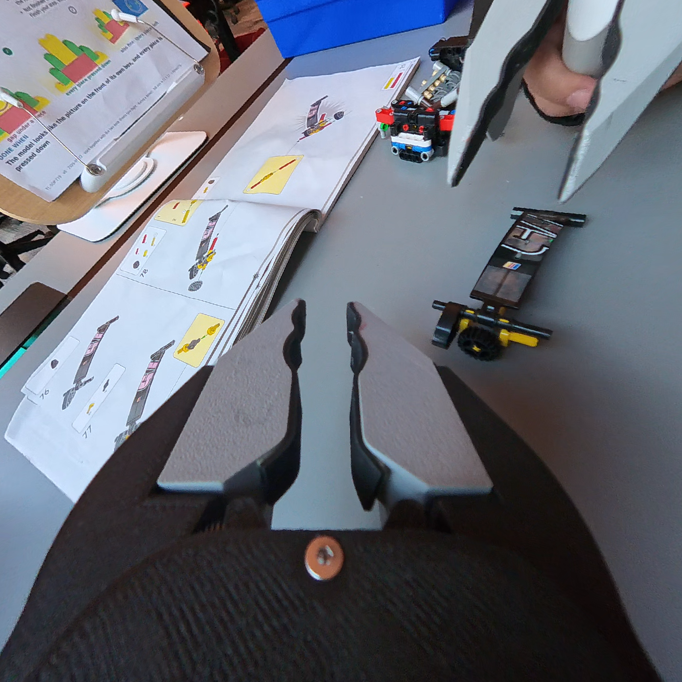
Prompt: How far into the scene is the open instruction booklet at (235, 250), counting from the camera in cm? Just the number.
Response: 26.3

Prompt: How long would a straight line from the axle at (483, 332) to the wooden stand at (202, 32) be in cm? Just the number.
Response: 52.4

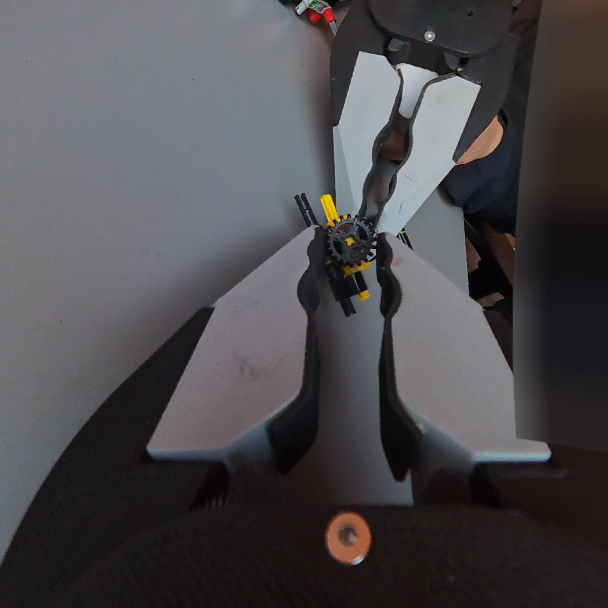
Prompt: How far into the scene is the black gear at (350, 241), counting from the camera in cm? Just the number.
Response: 14.7

Prompt: How long would a straight line from the black gear at (350, 241) to point (466, 166) be in cm? Just the number.
Response: 23.0

